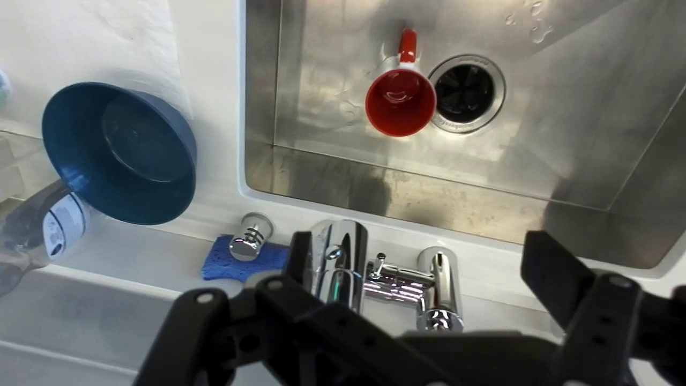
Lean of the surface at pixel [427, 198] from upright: 0 degrees
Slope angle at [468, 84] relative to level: 2 degrees
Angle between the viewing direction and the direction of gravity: 33 degrees
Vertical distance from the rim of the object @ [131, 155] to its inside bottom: 0.064 metres
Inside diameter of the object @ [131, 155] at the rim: 0.163 metres
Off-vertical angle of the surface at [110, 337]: 3 degrees
